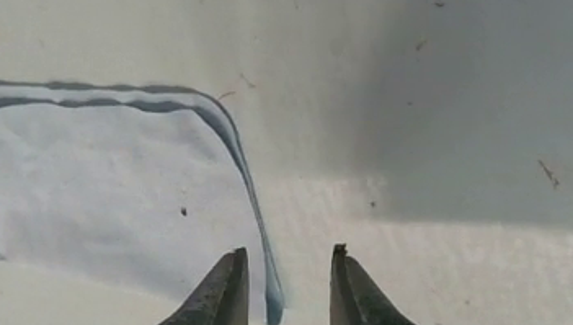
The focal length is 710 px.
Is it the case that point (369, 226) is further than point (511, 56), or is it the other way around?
point (369, 226)

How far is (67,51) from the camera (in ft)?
0.581

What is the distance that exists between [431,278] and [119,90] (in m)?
0.088

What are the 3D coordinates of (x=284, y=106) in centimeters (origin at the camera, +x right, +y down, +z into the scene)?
(0.0, -1.2, 15.2)

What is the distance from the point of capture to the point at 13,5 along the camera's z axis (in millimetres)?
177

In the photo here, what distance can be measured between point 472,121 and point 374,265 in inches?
1.88

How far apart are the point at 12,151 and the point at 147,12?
82 millimetres

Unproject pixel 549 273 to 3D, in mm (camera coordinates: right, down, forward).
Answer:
(53, 22, 140)

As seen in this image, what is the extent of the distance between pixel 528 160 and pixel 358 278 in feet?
0.127

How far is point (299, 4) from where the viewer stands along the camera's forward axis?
136mm

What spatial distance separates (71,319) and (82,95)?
0.107 metres

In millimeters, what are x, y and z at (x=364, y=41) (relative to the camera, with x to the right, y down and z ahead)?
(15, -23, 133)

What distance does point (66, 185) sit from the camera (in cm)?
20.9

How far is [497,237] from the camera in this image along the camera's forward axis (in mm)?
142

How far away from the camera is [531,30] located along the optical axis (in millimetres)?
116

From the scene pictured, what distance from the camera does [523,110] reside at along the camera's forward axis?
0.125 m

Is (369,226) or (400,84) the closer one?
(400,84)

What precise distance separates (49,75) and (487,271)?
120mm

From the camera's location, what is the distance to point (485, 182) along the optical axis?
0.449 feet

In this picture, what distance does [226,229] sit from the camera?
0.603 feet
